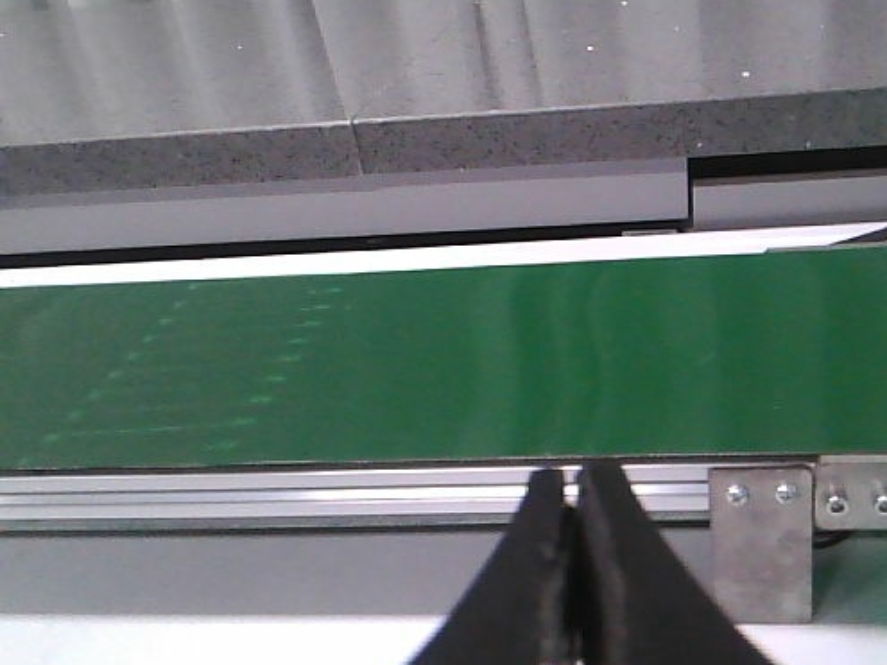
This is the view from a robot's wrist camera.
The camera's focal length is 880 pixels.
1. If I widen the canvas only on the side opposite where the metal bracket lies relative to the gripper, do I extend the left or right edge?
Left.
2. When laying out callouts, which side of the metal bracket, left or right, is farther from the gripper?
Right.
